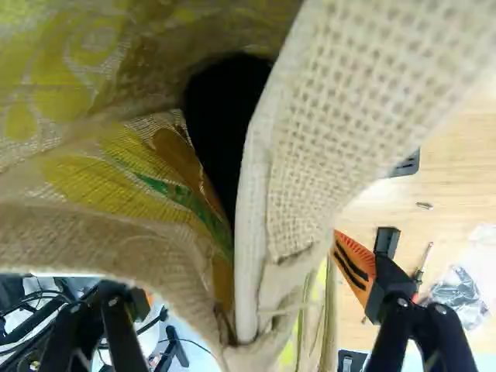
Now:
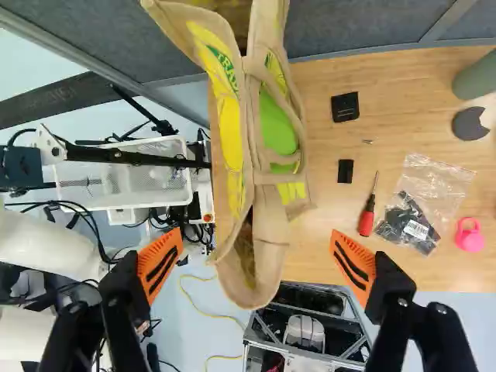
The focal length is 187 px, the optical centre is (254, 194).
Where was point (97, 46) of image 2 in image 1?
out of view
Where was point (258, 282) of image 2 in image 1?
out of view
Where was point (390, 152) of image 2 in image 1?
[454, 220]
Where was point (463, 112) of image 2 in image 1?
out of view
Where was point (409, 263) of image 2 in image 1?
hidden
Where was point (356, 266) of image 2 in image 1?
on the gripper
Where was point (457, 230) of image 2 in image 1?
out of view
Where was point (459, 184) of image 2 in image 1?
out of view
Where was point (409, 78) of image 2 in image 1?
out of view
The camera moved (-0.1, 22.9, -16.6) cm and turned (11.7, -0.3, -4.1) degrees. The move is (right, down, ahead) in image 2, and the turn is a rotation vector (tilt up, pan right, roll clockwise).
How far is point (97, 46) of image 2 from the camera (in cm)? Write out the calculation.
Match in image 1: out of view, so can't triangulate
Estimated depth ≈ 42.3 cm
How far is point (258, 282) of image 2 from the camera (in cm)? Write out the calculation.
Match in image 1: out of view, so can't triangulate
Estimated depth ≈ 27.5 cm
